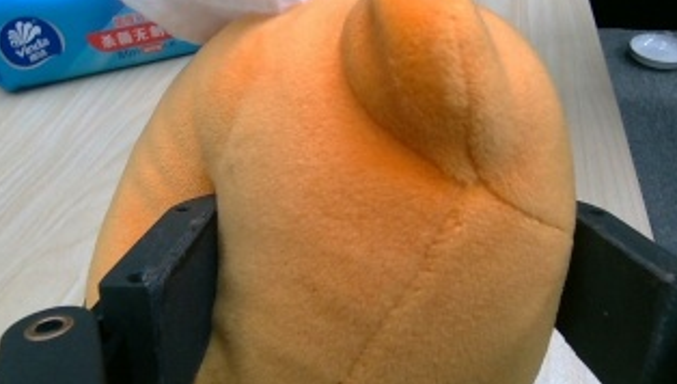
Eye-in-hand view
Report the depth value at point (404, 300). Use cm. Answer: about 6.8 cm
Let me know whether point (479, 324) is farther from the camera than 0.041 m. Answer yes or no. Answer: yes
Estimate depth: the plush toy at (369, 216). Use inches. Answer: about 2.7 in
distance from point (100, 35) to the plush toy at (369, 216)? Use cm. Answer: about 27.3 cm
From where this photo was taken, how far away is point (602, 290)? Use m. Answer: about 0.078 m
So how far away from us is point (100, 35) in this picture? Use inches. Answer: about 10.9 in
